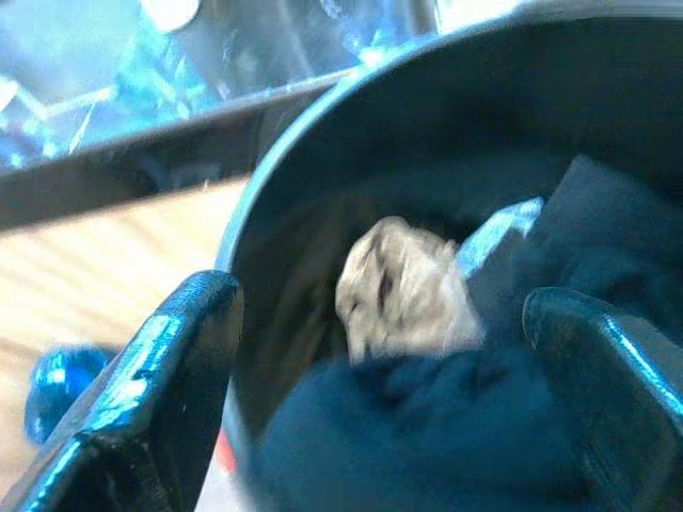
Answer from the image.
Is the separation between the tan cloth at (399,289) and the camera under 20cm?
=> no
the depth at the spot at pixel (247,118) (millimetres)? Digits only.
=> 404
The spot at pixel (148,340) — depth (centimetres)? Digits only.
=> 6.7
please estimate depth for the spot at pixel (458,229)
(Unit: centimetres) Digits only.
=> 31.9
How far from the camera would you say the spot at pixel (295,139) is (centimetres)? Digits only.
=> 22.3
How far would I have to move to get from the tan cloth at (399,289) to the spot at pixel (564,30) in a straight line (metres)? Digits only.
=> 0.174
